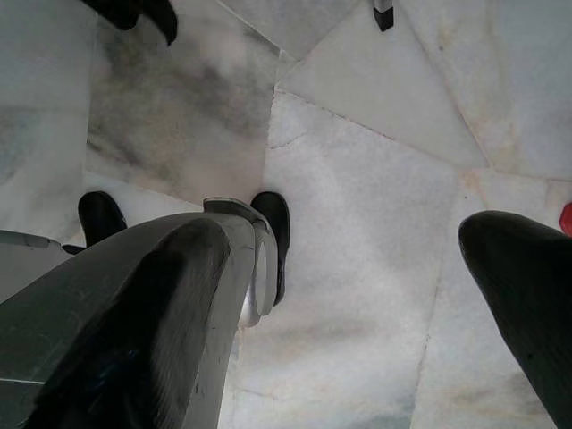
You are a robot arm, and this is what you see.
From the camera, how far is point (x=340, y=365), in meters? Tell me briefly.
From where the picture was taken, point (x=340, y=365) is about 0.633 m away.

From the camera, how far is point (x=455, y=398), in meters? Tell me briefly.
From where the picture was taken, point (x=455, y=398) is about 0.638 m away.

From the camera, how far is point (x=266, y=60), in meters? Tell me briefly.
From where the picture was taken, point (x=266, y=60) is about 0.566 m away.

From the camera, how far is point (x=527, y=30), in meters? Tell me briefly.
From where the picture was taken, point (x=527, y=30) is about 0.557 m away.

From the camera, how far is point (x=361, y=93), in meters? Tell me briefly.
From where the picture was taken, point (x=361, y=93) is about 0.570 m away.

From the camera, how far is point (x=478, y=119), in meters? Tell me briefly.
From where the picture was taken, point (x=478, y=119) is about 0.575 m away.

